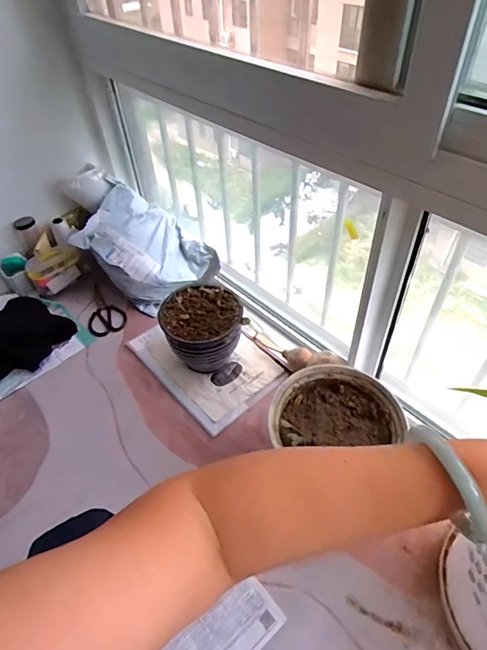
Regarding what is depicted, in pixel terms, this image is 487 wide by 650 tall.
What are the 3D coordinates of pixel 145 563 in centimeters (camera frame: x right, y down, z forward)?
(-5.7, 13.8, 24.8)

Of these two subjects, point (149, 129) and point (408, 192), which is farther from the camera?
point (149, 129)

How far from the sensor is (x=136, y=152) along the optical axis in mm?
1196

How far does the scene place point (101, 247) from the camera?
106.7 centimetres

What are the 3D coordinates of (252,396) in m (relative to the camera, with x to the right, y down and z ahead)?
(0.019, 0.158, 0.945)

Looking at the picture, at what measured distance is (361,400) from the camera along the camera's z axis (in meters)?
0.749

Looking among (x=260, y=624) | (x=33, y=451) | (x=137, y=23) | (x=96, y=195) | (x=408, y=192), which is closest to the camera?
(x=408, y=192)

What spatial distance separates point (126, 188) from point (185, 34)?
44.2 centimetres

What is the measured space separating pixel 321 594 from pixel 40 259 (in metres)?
0.987

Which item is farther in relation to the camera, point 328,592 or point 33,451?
point 33,451

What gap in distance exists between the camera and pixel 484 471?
0.842ft

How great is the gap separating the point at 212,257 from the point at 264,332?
0.251m

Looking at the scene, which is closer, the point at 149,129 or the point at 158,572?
the point at 158,572

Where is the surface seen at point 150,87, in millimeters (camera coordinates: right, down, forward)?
(-250, -639, 1104)

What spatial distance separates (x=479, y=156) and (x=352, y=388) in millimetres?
413

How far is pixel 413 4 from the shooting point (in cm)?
43.8

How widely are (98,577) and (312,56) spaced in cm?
79.4

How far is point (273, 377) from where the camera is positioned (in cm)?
97.7

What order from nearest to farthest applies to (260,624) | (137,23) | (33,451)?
(260,624) < (33,451) < (137,23)

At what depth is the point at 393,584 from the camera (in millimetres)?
711

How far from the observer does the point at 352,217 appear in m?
0.867

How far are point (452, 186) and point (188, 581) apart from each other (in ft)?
1.784

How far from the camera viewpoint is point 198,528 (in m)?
0.281
